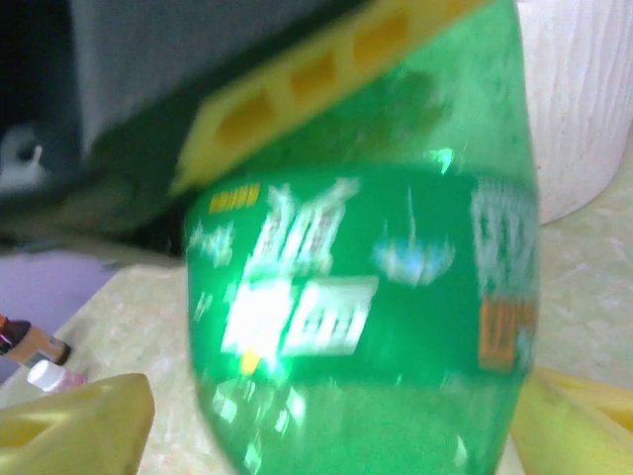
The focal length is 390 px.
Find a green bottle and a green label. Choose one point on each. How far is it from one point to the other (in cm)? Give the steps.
Green bottle: pixel (363, 259), depth: about 5.2 cm
Green label: pixel (379, 272), depth: about 5.1 cm
Offset in the image plane: about 0.3 cm
Depth offset = 5.2 - 5.1 = 0.1 cm
Total distance = sqrt(offset in the image plane^2 + depth offset^2) = sqrt(0.3^2 + 0.1^2) = 0.3 cm
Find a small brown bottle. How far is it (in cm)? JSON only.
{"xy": [27, 345], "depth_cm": 44.3}
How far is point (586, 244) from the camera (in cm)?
31.7
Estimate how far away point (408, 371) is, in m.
0.05
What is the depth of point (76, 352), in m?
0.48
